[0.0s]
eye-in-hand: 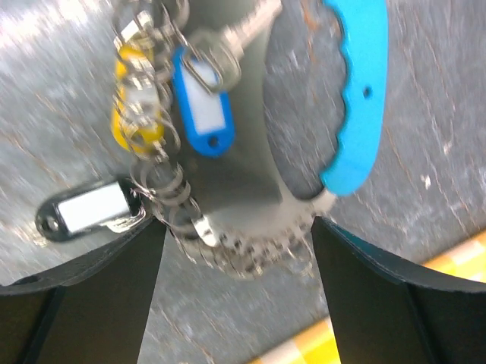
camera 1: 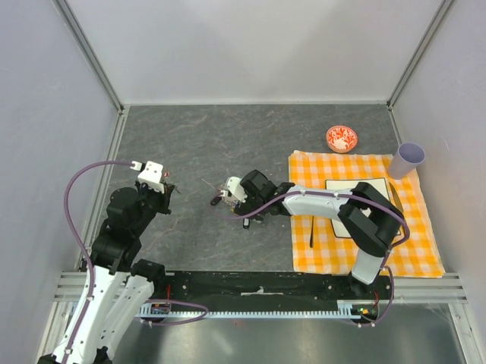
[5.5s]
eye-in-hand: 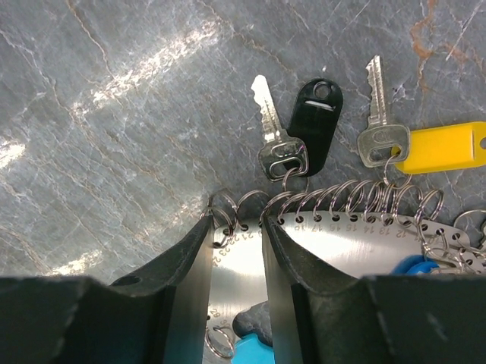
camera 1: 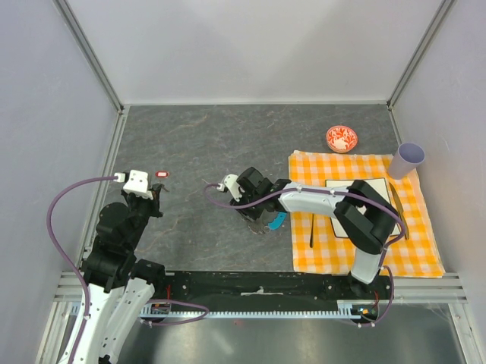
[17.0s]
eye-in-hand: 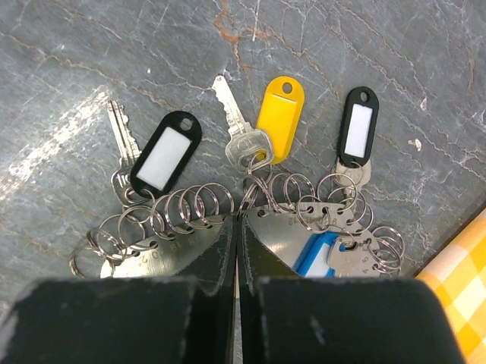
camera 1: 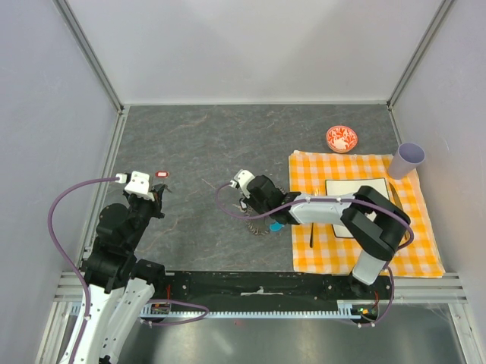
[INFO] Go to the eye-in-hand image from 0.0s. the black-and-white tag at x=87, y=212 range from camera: 138mm
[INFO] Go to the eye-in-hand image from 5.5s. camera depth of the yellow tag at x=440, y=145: 145mm
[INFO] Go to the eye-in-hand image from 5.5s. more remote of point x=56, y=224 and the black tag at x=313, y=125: point x=56, y=224
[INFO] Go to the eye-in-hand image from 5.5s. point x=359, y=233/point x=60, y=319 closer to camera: point x=60, y=319
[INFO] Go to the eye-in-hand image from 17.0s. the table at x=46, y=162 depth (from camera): 139mm
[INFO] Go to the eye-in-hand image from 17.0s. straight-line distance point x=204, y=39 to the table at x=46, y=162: 98mm
